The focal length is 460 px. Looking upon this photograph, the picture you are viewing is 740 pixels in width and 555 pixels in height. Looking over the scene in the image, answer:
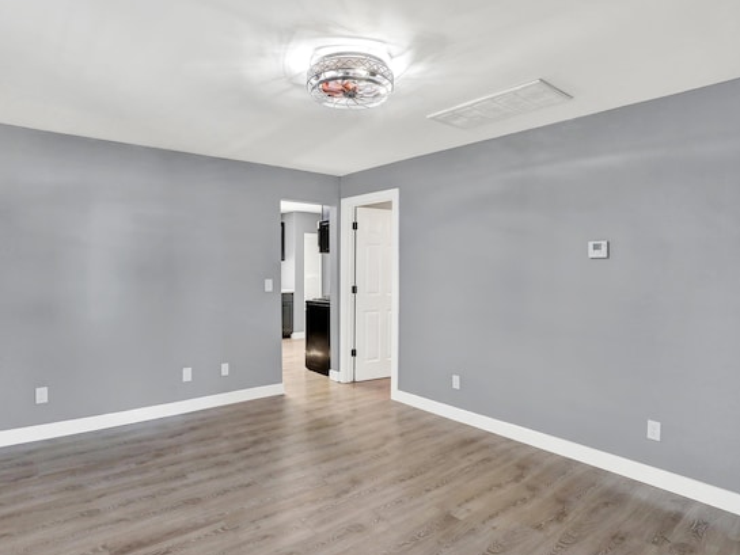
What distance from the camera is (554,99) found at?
9.85 feet

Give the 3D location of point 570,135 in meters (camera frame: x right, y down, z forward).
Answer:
(1.47, -1.05, 3.43)

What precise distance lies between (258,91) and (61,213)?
2.12m

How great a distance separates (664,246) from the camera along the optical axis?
2.95 meters

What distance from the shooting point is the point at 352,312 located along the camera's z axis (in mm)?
5528

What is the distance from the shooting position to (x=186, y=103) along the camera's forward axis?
307cm

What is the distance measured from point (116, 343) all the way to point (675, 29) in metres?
4.39

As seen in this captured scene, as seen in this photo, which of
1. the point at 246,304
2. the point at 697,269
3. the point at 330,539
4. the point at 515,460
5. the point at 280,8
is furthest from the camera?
the point at 246,304

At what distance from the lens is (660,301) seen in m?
2.97

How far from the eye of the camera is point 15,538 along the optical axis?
2.32m

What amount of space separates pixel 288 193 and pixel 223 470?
297 cm

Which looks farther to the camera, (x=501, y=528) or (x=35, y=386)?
(x=35, y=386)

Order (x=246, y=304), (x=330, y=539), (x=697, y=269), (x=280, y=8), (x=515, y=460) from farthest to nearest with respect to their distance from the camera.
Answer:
(x=246, y=304), (x=515, y=460), (x=697, y=269), (x=330, y=539), (x=280, y=8)

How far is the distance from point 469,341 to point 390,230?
85.7 inches

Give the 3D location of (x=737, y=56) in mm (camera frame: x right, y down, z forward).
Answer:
(1880, -1132, 2409)

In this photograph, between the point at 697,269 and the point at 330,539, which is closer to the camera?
the point at 330,539

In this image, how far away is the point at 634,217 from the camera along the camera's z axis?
10.1 ft

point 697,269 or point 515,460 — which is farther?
point 515,460

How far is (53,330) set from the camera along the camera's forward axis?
366cm

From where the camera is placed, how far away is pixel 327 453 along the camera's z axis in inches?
135

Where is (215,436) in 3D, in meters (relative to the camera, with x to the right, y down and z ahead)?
(-1.27, 1.31, 3.76)

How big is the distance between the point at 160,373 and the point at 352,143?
8.98ft

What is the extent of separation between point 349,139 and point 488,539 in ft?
10.0
